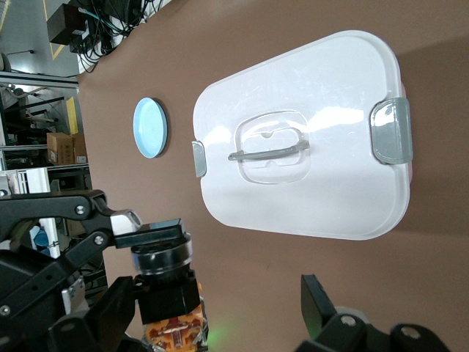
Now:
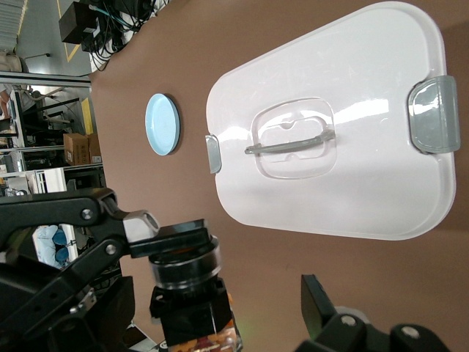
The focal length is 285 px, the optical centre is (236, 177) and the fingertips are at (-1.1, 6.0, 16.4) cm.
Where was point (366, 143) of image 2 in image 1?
[336, 153]
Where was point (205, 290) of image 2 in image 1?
[177, 277]
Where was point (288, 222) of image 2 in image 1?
[267, 223]
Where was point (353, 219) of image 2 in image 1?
[324, 221]
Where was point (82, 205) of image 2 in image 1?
[76, 202]
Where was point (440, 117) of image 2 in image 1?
[395, 133]
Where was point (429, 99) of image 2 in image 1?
[387, 117]
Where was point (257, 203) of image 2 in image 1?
[239, 205]
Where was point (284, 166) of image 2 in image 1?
[264, 172]
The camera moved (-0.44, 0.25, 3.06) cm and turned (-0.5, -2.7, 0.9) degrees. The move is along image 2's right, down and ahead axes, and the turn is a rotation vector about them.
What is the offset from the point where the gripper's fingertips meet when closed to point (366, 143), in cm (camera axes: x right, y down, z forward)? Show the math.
Same point in image 1: (336, 153)
Lens distortion: small, but the shift is too small to rely on once the turn is undone
Depth ≈ 29.4 cm
Right of the camera ≈ 13.6 cm
Down from the camera ≈ -3.5 cm
From the fingertips = (right, down, depth) − fingertips = (13.6, -3.5, 29.4) − (-1.1, 6.0, 16.4) = (14.7, -9.5, 13.0) cm
Between the fingers? no
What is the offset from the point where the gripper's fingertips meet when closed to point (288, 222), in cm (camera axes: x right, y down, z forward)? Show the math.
Same point in image 1: (267, 223)
Lens distortion: small
With the camera's turn undone = (267, 223) rotated by (0.5, 2.7, -0.9) degrees = (281, 220)
Disparity in x = 281 − 288 = -7 px, too small to triangulate
Depth ≈ 39.1 cm
Right of the camera = (x − centre x) × depth ÷ focal length = (288 − 236) × 39.1 ÷ 285 = 7.1 cm
Down from the camera = (y − centre y) × depth ÷ focal length = (222 − 177) × 39.1 ÷ 285 = 6.2 cm
From the fingertips = (right, down, depth) − fingertips = (7.1, 6.2, 39.1) − (-1.1, 6.0, 16.4) = (8.2, 0.2, 22.7) cm
Between the fingers? no
